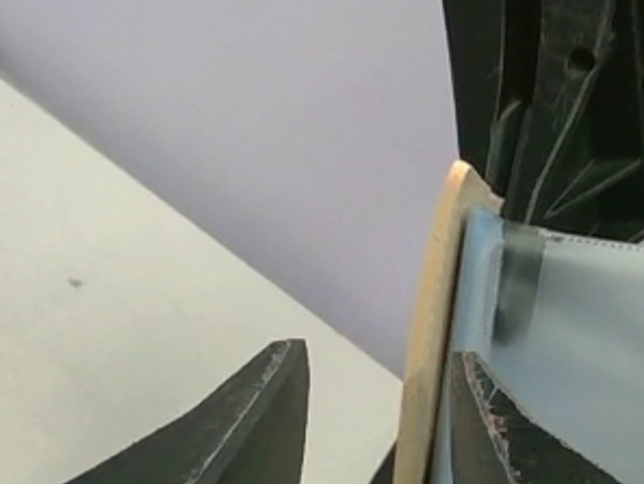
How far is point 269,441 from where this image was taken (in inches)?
4.41

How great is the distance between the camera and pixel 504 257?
0.717ft

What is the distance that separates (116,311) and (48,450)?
0.168 metres

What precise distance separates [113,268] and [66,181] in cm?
12.4

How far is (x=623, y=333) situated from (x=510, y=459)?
0.141 meters

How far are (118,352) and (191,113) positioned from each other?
304 mm

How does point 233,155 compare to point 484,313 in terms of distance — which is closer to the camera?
point 484,313

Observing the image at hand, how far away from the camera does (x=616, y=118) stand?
25.4 centimetres

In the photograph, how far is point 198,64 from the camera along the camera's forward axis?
915 mm

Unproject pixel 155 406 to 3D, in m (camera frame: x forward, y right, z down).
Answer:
(0.713, -0.136, 0.136)

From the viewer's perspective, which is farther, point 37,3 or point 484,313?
point 37,3

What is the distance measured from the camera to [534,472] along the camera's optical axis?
0.088 m

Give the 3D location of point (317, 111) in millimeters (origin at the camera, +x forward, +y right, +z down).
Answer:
(879, -3, -132)

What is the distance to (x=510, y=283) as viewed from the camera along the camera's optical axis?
0.219 meters

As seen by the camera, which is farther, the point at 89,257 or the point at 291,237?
the point at 291,237

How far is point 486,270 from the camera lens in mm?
215

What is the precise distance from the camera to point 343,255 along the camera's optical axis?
3.009 feet

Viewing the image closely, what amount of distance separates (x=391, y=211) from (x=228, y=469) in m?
0.797

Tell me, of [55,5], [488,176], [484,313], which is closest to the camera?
[484,313]

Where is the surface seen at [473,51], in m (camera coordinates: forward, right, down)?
(0.252, 0.045, -0.057)

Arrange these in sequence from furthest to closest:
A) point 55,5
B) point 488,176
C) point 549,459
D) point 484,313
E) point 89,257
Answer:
point 55,5, point 89,257, point 488,176, point 484,313, point 549,459

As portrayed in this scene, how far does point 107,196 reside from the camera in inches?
35.41

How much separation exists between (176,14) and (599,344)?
2.523 feet
